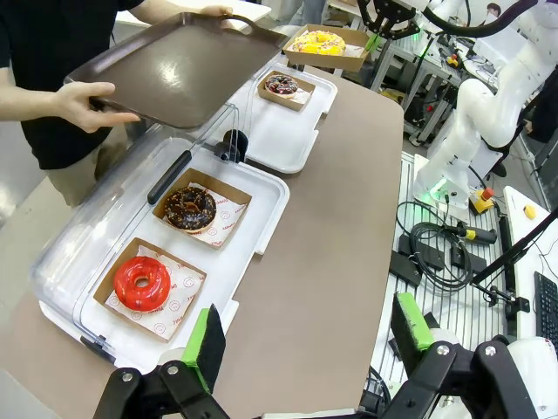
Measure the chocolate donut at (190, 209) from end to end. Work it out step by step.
Physical size ≈ 9.3 cm
Edges: (168, 197), (213, 220)
Apparent size = sqrt((213 - 168)^2 + (220 - 197)^2) = 51 px
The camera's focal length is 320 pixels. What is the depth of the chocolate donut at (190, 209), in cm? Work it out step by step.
Distance = focal length * physical size / apparent size = 320 * 9.3 / 51 = 58.4 cm
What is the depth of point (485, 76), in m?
1.77
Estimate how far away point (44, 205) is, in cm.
145.0
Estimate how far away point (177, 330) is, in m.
0.45
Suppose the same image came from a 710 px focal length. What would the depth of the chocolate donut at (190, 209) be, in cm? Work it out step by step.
Distance = focal length * physical size / apparent size = 710 * 9.3 / 51 = 129.5 cm
